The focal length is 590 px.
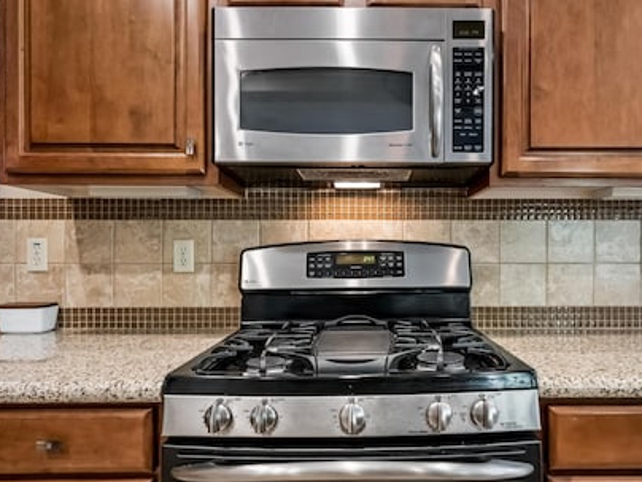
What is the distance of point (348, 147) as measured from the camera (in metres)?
1.49

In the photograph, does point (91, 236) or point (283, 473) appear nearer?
point (283, 473)

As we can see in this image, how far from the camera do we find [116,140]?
157 cm

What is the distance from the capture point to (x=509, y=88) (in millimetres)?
1493

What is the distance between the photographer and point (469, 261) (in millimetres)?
1779

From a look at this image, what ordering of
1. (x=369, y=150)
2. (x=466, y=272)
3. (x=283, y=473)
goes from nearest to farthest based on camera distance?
(x=283, y=473), (x=369, y=150), (x=466, y=272)

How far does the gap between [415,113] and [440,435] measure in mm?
779

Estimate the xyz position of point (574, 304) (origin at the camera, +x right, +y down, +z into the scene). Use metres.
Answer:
(0.81, 0.20, 1.81)

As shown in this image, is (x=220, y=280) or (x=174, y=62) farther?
(x=220, y=280)

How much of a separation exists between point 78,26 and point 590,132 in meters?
1.34

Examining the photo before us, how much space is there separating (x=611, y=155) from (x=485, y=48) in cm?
43

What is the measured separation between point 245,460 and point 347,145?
2.55 ft

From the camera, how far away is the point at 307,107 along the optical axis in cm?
151

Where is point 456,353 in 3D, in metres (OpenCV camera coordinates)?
(0.32, 0.27, 1.37)

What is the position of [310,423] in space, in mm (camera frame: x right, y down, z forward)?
(-18, 360, 1151)

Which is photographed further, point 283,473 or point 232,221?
point 232,221

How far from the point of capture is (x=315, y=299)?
1.79m

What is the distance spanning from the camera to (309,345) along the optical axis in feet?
4.69

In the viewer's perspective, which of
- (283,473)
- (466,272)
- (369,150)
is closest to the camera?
(283,473)

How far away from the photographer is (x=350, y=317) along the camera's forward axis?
174 centimetres

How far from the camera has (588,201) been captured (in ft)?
5.95

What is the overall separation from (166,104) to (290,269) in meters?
0.58

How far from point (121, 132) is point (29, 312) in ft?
2.18
